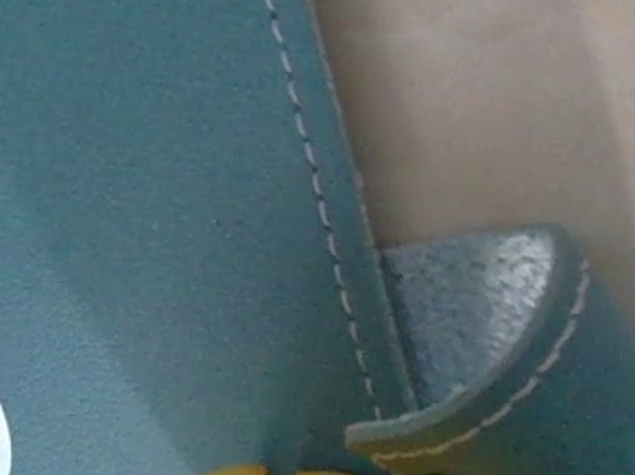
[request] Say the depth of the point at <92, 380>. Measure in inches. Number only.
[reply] 3.8
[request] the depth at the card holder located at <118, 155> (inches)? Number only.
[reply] 3.5
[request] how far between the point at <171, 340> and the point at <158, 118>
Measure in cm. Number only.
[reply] 2.3
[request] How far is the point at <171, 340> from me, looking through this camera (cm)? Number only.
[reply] 9.1
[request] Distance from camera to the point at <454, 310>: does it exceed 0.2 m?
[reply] no
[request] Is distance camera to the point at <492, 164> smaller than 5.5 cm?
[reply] no
